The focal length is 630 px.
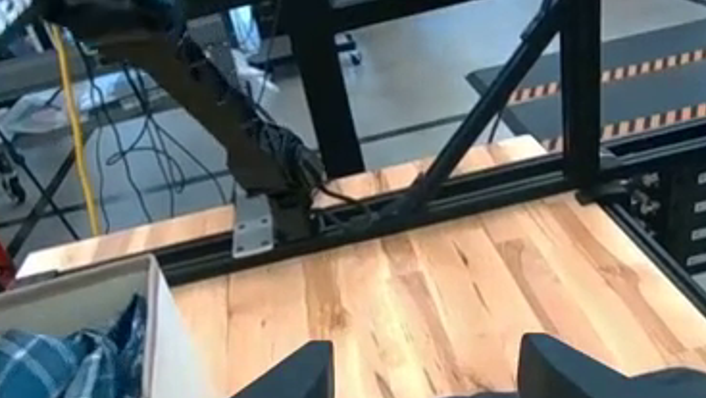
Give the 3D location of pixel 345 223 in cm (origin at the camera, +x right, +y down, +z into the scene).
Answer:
(-0.9, 3.2, 78.5)

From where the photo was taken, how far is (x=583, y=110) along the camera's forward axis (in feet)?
2.352

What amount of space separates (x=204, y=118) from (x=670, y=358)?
0.482 m

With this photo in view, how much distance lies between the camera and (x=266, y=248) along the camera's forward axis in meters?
0.769

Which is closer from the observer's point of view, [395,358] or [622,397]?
[622,397]

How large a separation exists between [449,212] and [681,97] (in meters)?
2.162

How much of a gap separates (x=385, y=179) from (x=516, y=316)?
1.163 feet

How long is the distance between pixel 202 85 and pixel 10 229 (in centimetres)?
258.5

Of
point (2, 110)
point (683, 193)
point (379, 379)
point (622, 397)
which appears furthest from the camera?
point (2, 110)

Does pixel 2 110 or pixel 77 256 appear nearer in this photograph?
pixel 77 256

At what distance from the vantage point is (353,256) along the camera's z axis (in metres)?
0.751

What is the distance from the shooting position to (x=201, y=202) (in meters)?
2.561

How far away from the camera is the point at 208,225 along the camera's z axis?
870 millimetres

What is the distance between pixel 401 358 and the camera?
1.915 ft

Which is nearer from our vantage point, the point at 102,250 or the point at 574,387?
the point at 574,387

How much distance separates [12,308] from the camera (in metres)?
0.387

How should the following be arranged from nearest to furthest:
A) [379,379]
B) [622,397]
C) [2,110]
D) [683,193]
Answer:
[622,397], [379,379], [683,193], [2,110]

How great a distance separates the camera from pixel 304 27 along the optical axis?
1.117 metres

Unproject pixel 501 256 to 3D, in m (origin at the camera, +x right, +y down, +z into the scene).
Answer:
(0.166, 0.065, 0.689)

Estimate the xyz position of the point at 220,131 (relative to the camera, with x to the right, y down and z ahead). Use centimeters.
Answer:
(-13.3, -6.7, 64.4)

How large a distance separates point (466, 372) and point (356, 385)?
0.102m

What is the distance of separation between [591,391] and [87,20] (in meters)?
0.488

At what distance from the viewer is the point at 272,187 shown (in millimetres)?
725
